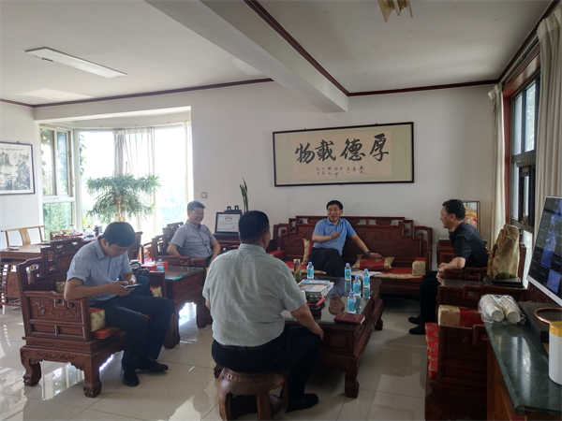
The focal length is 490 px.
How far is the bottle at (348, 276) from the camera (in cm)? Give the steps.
Edge pixels: (348, 262), (347, 294)
Physical size ≈ 33.3 cm
Size in pixels = √((348 − 347)² + (294 − 262)²) = 32 px
Depth = focal length × physical size / size in pixels = 490 × 33.3 / 32 = 509.9 cm
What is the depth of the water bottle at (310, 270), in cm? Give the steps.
Edge pixels: (310, 261), (310, 279)
Physical size ≈ 17.4 cm
Size in pixels = 279 − 261 = 18 px
Depth = focal length × physical size / size in pixels = 490 × 17.4 / 18 = 473.7 cm
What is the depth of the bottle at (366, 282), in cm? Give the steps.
Edge pixels: (365, 268), (366, 298)
Physical size ≈ 29.4 cm
Size in pixels = √((366 − 365)² + (298 − 268)²) = 30 px
Depth = focal length × physical size / size in pixels = 490 × 29.4 / 30 = 480.2 cm
